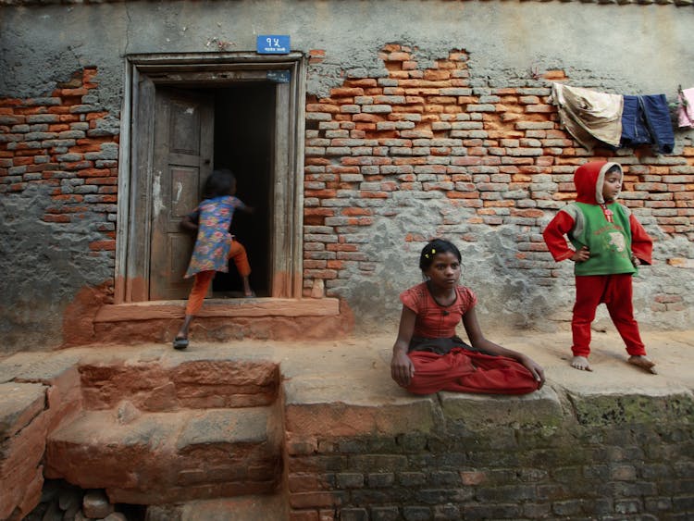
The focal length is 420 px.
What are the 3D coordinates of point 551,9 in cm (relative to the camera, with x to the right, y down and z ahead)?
(196, -239, 398)

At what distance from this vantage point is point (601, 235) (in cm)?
306

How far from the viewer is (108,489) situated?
284 centimetres

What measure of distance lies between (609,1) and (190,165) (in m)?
4.36

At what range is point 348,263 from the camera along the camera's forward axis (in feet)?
12.6

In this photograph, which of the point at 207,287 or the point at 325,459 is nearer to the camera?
the point at 325,459

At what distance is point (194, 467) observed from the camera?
9.23 feet

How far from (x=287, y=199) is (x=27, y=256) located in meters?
2.37

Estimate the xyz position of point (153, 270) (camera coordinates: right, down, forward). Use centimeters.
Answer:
(-185, 10, 398)

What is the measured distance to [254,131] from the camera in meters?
6.30

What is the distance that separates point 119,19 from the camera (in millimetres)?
3859

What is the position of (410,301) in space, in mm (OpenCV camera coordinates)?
(389, 250, 2561)

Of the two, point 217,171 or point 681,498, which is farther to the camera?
point 217,171

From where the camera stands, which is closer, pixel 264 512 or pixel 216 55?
pixel 264 512

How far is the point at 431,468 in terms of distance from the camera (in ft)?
7.98

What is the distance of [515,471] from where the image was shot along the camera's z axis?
96.5 inches

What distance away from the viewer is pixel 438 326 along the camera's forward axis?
8.66 ft

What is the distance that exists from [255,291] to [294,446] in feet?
10.6

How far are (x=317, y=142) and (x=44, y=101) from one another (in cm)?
253

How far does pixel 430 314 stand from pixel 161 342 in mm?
2467

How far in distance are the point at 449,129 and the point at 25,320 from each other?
4203 millimetres
